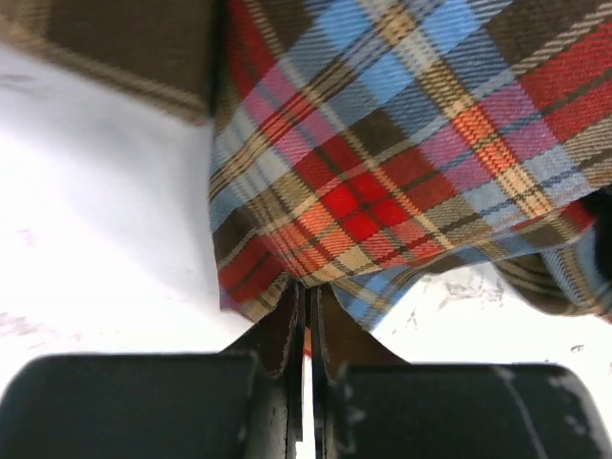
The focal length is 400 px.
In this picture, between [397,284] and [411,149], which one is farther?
[397,284]

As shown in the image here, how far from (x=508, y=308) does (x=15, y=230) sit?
0.200m

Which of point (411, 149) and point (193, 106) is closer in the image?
point (411, 149)

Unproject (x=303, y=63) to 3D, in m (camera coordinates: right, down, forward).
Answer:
(-0.001, -0.038, 0.092)

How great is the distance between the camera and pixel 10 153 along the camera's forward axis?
0.140m

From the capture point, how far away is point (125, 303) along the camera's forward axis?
6.38 inches

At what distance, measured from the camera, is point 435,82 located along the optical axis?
0.267 ft

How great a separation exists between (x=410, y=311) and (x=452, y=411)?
0.144 metres

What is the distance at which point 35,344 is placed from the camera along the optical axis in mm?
167

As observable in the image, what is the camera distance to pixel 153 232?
5.97 inches

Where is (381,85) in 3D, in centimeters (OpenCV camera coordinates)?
(1.6, -3.1, 8.6)

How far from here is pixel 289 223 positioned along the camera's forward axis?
0.116 m

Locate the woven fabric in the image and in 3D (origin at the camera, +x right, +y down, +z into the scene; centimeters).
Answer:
[409,141], at (2.3, -2.0, 9.0)

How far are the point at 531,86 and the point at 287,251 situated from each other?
75mm

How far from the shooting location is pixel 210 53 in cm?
10.8

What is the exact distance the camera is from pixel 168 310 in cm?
16.4

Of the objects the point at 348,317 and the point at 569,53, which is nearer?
the point at 569,53

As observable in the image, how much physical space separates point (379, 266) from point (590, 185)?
0.174ft
